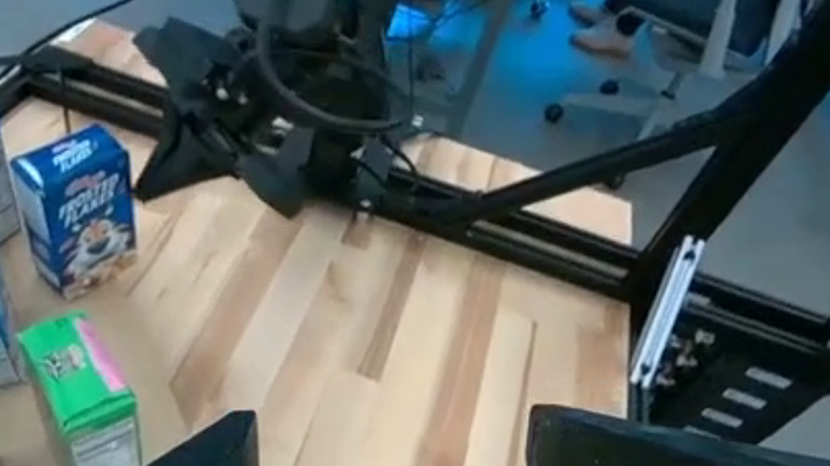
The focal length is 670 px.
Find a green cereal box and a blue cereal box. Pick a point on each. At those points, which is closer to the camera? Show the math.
Green cereal box: pixel (83, 392), depth: about 35.9 cm
Blue cereal box: pixel (69, 176), depth: about 47.6 cm
Comparison: 35.9 < 47.6
Closer: green cereal box
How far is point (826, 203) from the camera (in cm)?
287.8
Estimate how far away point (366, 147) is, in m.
0.775
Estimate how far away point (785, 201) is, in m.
2.808
